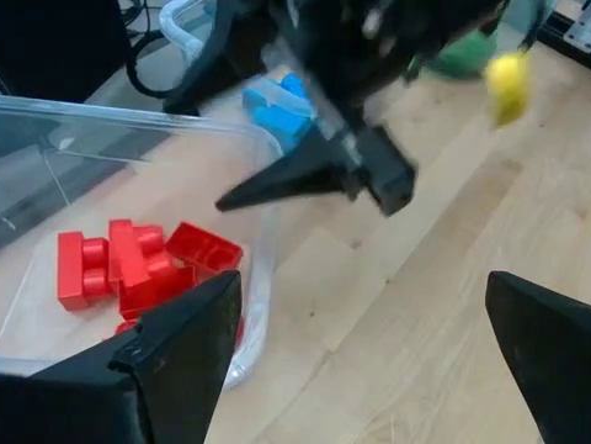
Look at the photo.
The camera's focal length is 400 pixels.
depth of the point at (456, 317) relative to the point at (467, 20), how much more
Roughly is fine. Spell it out. -> one hundred eighty-three millimetres
How far away from the viewer does the point at (516, 239) sit? Roughly is fine. Spell it out. -> four hundred forty-nine millimetres
Distance from the point at (181, 278) to the point at (467, 20)? Roughly is fine. Spell it out. -> two hundred eighty-two millimetres
Find the depth of the point at (170, 253). Roughly is fine. Spell it out. -> three hundred fifty-five millimetres
What's the camera's distance to the point at (86, 90)? Roughly is fine. Spell it out. -> one thousand five hundred thirty millimetres
